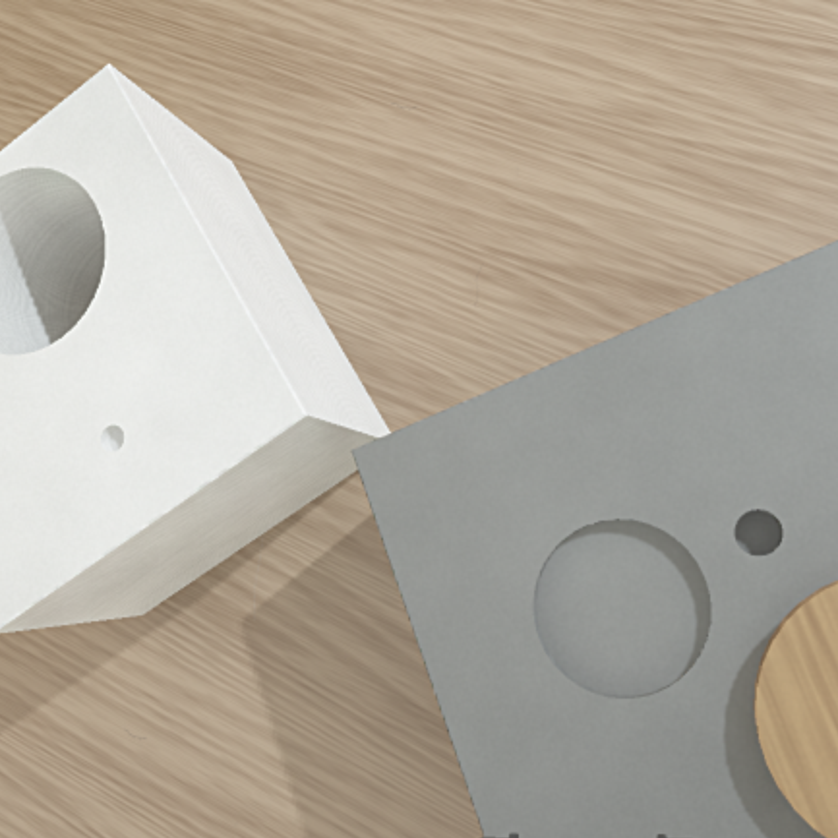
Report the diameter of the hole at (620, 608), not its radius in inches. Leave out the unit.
1.4
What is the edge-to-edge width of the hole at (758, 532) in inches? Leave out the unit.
0.3
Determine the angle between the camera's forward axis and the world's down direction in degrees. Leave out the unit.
21
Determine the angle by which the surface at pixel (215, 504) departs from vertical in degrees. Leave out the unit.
0
